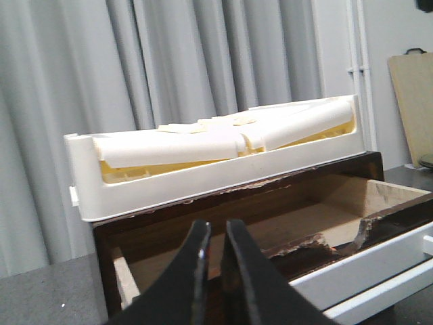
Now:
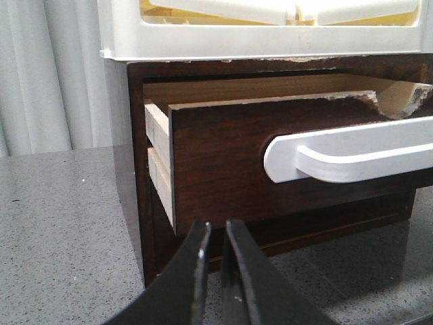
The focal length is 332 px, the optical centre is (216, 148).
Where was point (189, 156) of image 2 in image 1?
out of view
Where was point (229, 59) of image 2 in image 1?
[191, 200]
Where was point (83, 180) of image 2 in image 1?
[63, 305]
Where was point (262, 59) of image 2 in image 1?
[221, 192]
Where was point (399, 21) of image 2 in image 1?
[340, 130]
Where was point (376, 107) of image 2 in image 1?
[327, 249]
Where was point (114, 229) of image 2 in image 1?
out of view
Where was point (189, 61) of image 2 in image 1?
[153, 210]
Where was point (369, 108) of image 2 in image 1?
[321, 252]
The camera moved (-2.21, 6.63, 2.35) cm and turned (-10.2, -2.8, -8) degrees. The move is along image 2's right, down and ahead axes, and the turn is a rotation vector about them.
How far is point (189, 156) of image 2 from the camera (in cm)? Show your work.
In image 1: out of view, so can't triangulate
Estimated depth: about 18.7 cm
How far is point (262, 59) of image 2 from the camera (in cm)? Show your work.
In image 1: (221, 192)
Lens distortion: small
Without the rotation = (221, 192) rotated by (10.2, 2.8, 8) degrees = (235, 134)
Disparity in y = 134 - 59 = 75 px
Pixels from centre = 134 - 148 = -14 px
Depth = (focal length * move down - pixels from centre * move ahead) / disparity = (332 * 6.63 - (-14) * 2.35) / 75 = (2201.16 - (-32.9)) / 75 = 2234.06 / 75 = 29.8 cm
